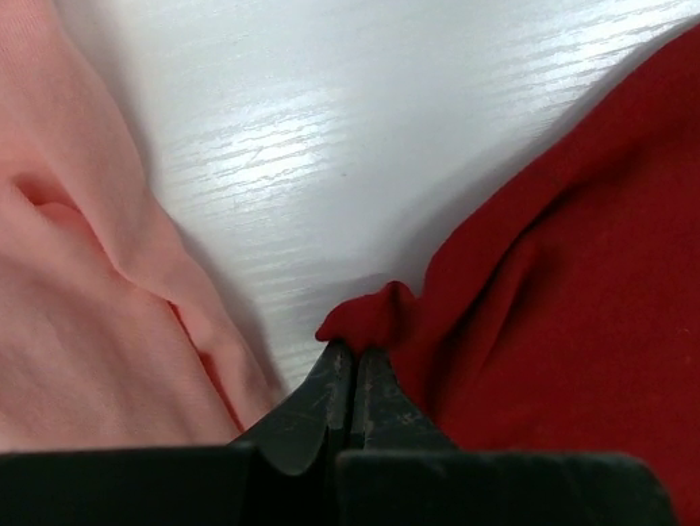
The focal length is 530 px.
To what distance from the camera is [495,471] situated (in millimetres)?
32

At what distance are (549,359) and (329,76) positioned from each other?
0.103 meters

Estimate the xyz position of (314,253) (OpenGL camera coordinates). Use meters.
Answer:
(-0.010, 0.003, -0.156)

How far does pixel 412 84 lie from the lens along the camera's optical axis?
141 millimetres

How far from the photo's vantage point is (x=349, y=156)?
147 mm

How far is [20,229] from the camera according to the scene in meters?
0.134

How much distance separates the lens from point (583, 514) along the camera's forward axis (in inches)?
1.17

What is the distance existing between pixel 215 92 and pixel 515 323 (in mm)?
105

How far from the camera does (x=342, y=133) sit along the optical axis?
0.478 feet

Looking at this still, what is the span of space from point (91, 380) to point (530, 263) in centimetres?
12.1

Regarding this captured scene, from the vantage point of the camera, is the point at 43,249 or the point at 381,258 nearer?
the point at 43,249

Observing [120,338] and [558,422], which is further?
[558,422]

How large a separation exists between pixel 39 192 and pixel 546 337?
14.5 centimetres

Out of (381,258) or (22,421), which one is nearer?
(22,421)

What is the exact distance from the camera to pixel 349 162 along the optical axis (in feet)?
0.486

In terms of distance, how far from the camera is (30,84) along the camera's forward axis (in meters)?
0.125

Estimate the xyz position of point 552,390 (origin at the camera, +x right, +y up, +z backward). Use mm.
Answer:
(63, -39, -159)

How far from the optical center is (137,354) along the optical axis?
5.61 inches

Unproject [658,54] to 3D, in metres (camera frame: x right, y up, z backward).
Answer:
(0.079, 0.053, -0.133)

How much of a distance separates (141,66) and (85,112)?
22 millimetres

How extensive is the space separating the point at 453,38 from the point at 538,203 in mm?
49
